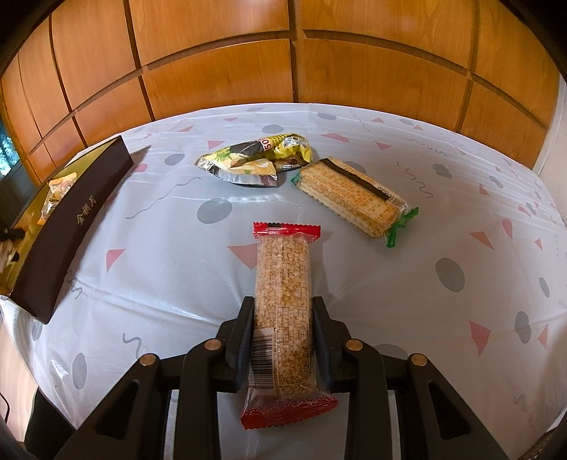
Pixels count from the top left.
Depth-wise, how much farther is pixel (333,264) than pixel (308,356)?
5.4 centimetres
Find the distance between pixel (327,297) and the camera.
12.6 centimetres
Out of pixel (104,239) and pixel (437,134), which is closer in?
pixel (104,239)
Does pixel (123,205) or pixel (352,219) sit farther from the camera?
pixel (123,205)
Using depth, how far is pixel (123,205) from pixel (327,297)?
23.0 centimetres
